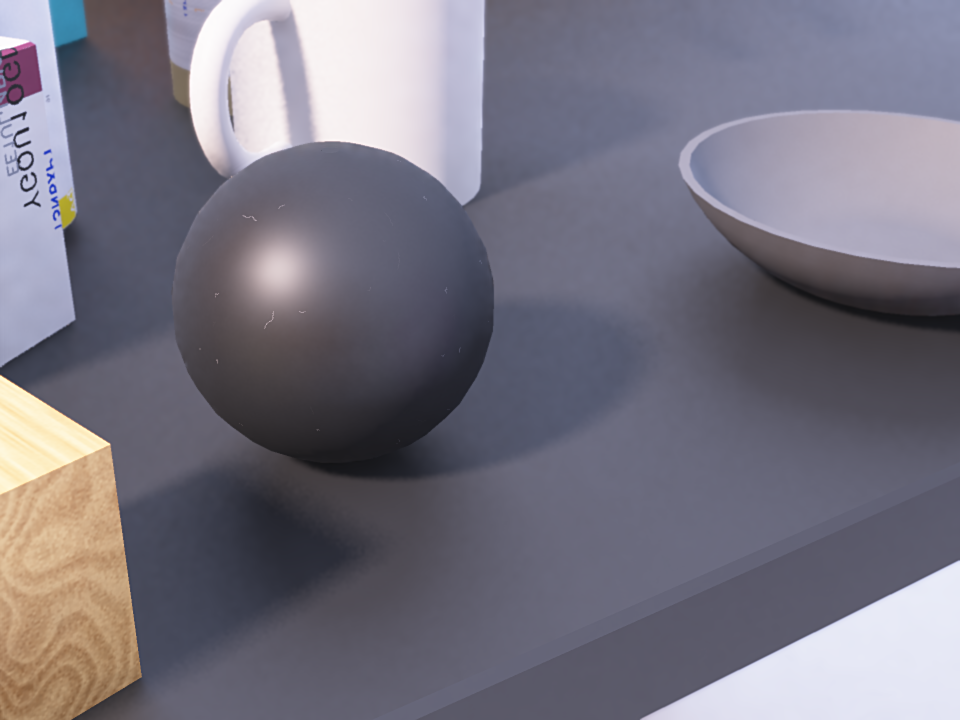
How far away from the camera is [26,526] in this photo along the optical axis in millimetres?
189

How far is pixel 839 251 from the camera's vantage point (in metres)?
0.31

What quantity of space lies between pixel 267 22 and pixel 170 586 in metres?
0.19

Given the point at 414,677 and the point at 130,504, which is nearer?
the point at 414,677

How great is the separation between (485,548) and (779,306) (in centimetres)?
13.7

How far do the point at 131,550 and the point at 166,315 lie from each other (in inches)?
4.04

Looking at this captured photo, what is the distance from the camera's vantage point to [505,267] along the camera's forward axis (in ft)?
1.21

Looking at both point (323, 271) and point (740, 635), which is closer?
point (323, 271)

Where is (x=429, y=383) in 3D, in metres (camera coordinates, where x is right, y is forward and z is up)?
(-0.010, 0.250, -0.005)

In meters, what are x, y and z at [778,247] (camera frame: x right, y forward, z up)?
(0.075, 0.325, 0.028)

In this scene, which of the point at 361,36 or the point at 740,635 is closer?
the point at 740,635

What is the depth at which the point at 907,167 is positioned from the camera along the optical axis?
16.00 inches

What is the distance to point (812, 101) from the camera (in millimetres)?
519

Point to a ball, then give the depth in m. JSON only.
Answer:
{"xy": [333, 302], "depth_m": 0.237}

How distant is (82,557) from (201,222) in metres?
0.08

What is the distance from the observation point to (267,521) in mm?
258

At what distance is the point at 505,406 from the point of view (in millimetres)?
300

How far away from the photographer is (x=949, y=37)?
24.21 inches
